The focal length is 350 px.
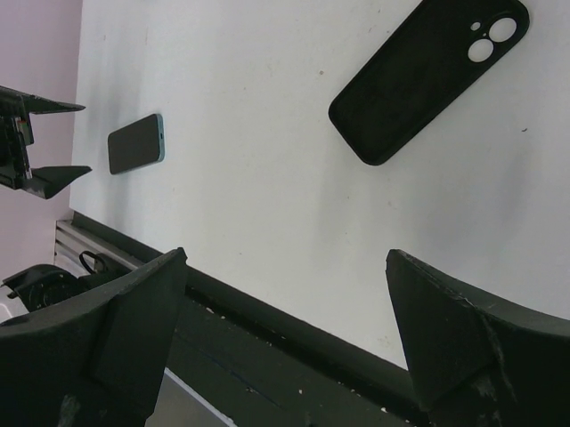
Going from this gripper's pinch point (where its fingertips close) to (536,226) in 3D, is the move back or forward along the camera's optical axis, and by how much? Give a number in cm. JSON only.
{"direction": "forward", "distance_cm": 8.4}

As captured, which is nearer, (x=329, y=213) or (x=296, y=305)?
(x=329, y=213)

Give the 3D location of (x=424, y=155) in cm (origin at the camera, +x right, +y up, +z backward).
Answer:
(10.9, 4.9, -27.8)

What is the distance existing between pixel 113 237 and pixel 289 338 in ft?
1.318

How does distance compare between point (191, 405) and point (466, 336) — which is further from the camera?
point (191, 405)

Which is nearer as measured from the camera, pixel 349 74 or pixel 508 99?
pixel 508 99

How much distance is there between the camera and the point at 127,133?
0.552 meters

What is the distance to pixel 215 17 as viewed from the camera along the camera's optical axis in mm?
428

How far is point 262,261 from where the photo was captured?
390 millimetres

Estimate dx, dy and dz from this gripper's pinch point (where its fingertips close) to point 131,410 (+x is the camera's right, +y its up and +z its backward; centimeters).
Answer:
(-4.4, -3.9, 5.2)

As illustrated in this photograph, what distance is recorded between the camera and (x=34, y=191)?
47.4 cm

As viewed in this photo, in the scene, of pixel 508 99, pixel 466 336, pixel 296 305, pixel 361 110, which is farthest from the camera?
pixel 296 305

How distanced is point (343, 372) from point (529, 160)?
9.49 inches

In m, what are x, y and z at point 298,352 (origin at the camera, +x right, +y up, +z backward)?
(0.010, -0.144, -0.364)

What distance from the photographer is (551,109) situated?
22.7 centimetres

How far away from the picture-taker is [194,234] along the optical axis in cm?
46.4

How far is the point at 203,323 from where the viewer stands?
45.2 cm

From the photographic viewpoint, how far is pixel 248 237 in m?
0.402

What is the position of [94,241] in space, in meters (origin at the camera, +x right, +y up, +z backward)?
(-0.362, -0.048, -0.644)

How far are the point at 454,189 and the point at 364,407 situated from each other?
20.8 cm

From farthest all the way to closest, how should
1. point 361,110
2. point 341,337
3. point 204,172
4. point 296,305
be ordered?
point 204,172 > point 296,305 > point 341,337 > point 361,110

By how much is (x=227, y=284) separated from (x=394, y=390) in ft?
0.718

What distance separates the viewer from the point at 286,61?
1.188 ft

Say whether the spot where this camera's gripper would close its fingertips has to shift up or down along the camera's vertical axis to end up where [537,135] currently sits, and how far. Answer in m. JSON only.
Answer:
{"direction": "up", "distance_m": 0.071}

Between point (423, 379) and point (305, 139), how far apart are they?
0.899 feet

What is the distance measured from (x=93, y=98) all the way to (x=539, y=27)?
26.65 inches

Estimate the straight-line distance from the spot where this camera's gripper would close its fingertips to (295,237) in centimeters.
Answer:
21.1
